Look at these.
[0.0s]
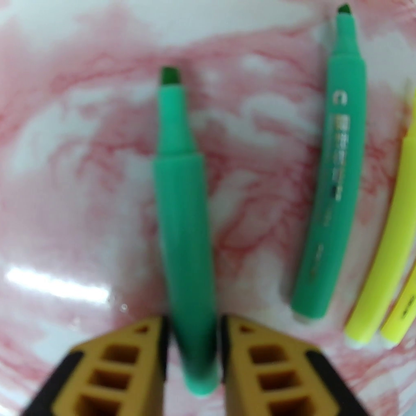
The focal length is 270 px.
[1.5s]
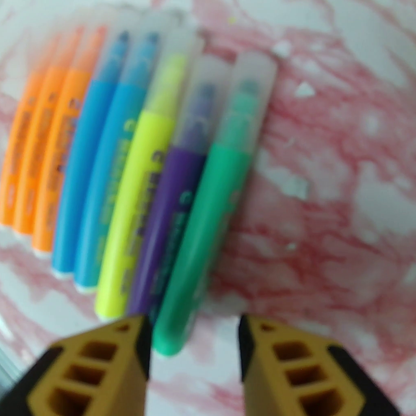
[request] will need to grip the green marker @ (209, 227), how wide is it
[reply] 1.5 centimeters
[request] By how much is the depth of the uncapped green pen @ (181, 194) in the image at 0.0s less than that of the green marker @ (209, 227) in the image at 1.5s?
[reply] 2.4 centimeters
